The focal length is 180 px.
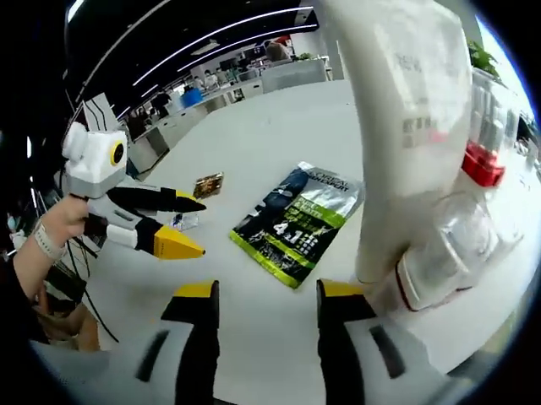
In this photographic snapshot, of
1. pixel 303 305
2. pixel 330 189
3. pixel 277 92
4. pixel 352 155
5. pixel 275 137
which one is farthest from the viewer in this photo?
pixel 277 92

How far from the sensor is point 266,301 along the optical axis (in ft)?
0.477

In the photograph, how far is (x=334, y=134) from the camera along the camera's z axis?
1.052ft

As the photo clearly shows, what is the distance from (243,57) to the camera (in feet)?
11.631

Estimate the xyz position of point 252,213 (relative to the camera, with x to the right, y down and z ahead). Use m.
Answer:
(-0.021, 0.016, 0.232)

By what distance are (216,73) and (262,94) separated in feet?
14.896

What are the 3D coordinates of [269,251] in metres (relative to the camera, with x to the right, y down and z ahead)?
(0.001, 0.052, 0.182)

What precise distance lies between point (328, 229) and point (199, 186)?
257 mm

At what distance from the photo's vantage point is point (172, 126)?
231.2 centimetres

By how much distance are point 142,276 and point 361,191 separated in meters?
0.333

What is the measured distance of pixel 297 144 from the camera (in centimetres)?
33.0

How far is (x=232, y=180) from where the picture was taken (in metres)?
0.306

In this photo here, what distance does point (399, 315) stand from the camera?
0.055 metres

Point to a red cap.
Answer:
[483, 166]

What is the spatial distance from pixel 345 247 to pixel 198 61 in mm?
5832

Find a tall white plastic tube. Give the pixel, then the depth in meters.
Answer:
(406, 126), 0.033 meters

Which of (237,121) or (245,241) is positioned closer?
(245,241)

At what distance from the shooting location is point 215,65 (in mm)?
3824

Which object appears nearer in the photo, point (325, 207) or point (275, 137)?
point (325, 207)
